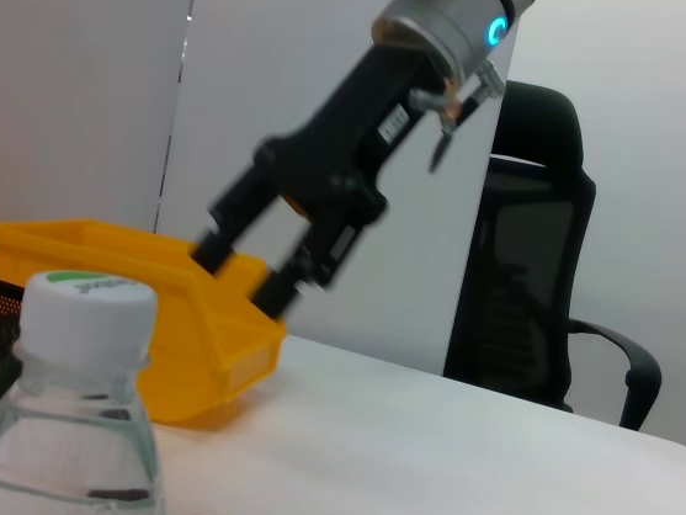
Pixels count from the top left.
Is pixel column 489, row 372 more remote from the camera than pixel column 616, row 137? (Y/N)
N.
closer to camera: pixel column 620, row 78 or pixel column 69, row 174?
Pixel column 69, row 174.
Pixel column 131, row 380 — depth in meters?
0.19 metres.
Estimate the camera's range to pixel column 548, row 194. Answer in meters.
1.90 metres.
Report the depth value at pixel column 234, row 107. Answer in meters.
0.92 metres.
